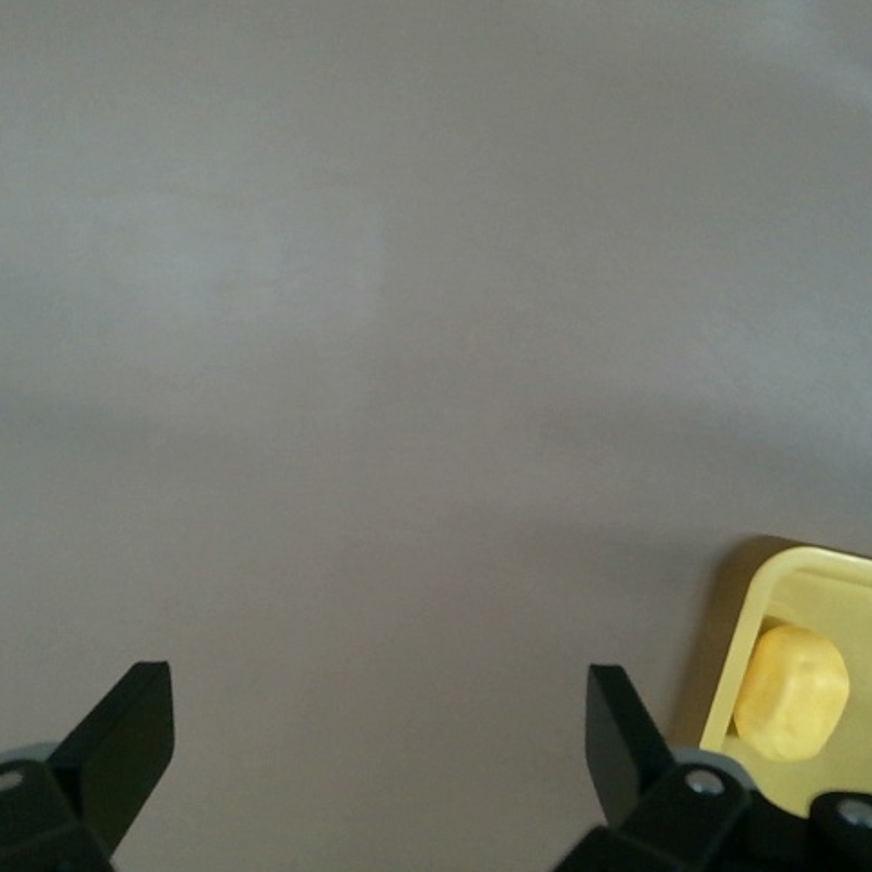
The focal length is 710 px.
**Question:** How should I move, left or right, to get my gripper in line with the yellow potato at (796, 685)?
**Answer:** Right.

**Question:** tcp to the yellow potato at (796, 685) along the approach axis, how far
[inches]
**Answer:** ~10.7 inches.

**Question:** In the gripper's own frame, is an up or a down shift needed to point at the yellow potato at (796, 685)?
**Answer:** Down.

